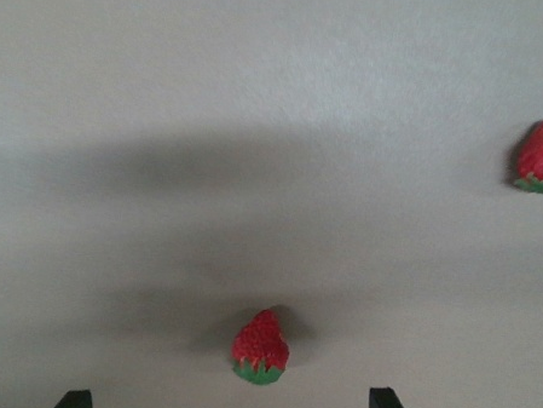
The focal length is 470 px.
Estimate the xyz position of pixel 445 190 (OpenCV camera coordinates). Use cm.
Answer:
(9.5, -0.7, 25.9)

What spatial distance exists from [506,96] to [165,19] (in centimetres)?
18.4

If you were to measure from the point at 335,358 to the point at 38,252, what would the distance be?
0.606 ft

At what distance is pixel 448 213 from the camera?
10.27 inches

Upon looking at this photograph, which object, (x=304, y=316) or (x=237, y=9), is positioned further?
(x=304, y=316)

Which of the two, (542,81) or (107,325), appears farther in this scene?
(107,325)

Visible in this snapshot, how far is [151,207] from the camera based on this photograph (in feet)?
0.857

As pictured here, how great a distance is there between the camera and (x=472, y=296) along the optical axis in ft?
0.879

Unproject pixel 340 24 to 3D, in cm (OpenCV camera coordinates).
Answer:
(3.6, -9.2, 24.6)

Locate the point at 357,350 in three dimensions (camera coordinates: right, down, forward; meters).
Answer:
(0.051, 0.087, 0.274)

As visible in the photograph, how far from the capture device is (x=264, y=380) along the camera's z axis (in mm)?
246

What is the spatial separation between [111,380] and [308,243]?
5.76 inches

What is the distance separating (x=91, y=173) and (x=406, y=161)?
17.4 centimetres

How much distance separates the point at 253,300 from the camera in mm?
270

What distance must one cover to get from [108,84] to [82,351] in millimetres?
157

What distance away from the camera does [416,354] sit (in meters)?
0.274

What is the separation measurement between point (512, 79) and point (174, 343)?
0.779ft

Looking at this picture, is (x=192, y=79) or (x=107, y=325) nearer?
(x=192, y=79)

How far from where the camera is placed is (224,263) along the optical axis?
0.874ft

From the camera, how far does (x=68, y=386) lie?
279 millimetres

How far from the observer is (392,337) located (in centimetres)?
27.2
